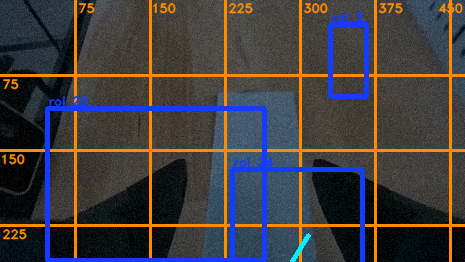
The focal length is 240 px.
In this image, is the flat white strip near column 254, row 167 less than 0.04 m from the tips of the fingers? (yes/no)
yes

